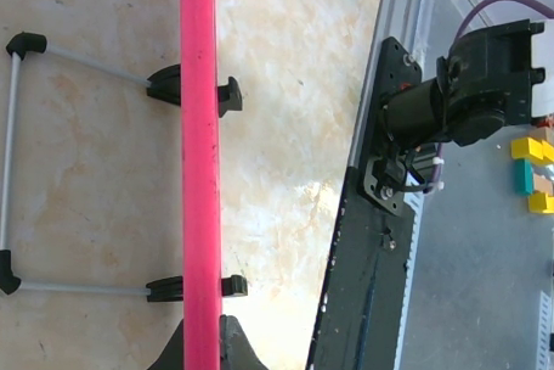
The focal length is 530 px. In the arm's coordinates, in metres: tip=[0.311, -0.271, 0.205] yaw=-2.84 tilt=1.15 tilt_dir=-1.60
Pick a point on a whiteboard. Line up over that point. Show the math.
Whiteboard: at (199, 152)
Where the gripper would land: (13, 340)
Error right in the image ≈ -0.036 m (measured parallel to the ground, though from here the point appears right of the landing spot)
Error up in the image ≈ 0.029 m
Image right, in the arm's axes = (cos(yaw), sin(yaw)) = (cos(-2.84), sin(-2.84)) = (-0.955, -0.297)
Image up, in the arm's axes = (-sin(yaw), cos(yaw)) = (0.297, -0.955)
Move = error right · image right + error up · image up = -0.036 · (-0.955, -0.297) + 0.029 · (0.297, -0.955) = (0.043, -0.017) m
New position = tip + move = (0.311, -0.271) + (0.043, -0.017) = (0.354, -0.288) m
Distance to move = √(0.043² + (-0.017)²) = 0.046 m
Lined up to begin with (within 0.02 m)? 0.046 ≥ 0.02, so no
